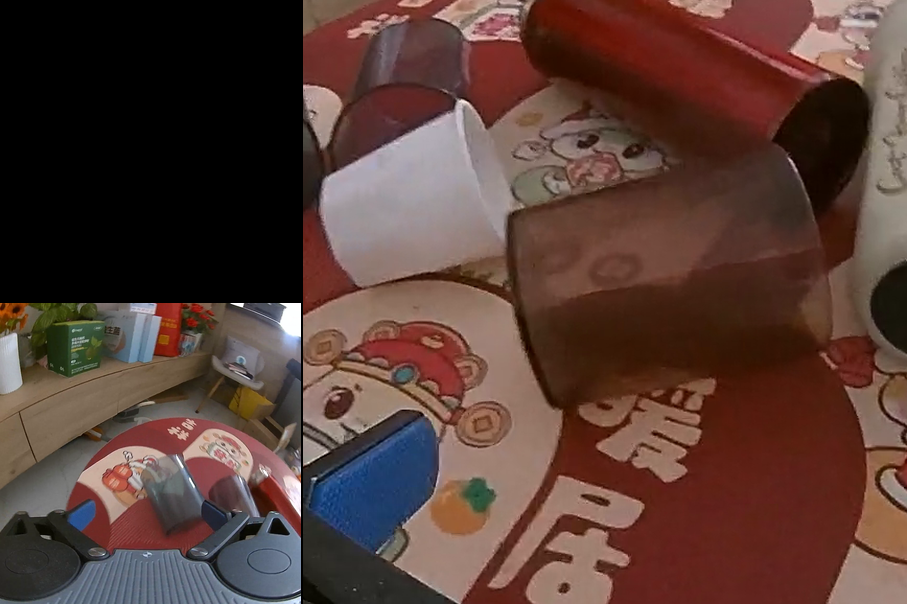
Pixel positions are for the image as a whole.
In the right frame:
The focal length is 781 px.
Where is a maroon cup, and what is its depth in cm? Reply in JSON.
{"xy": [404, 86], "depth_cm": 29.5}
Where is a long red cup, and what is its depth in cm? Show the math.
Position in the image: (686, 75)
Edge pixels: (668, 141), (720, 31)
Size in the image = √((720 − 668)² + (141 − 31)²) = 122 px
Physical size ≈ 5.0 cm
Depth = focal length × physical size / size in the image = 781 × 5.0 / 122 = 32.0 cm
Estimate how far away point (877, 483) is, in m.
0.215
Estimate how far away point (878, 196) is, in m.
0.225
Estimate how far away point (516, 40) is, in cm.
46.1
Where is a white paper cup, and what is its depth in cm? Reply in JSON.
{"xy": [415, 206], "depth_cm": 26.6}
